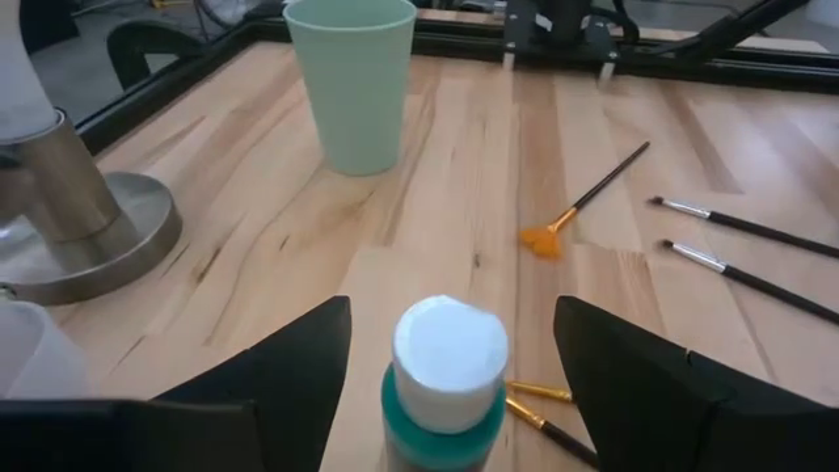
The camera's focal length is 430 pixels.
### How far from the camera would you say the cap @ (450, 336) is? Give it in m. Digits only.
0.097

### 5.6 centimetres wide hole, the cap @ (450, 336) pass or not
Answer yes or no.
yes

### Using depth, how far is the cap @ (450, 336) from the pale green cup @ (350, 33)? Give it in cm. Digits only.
19.7

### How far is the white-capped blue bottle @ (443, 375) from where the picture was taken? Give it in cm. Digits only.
9.1

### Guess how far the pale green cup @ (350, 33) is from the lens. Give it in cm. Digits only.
23.3

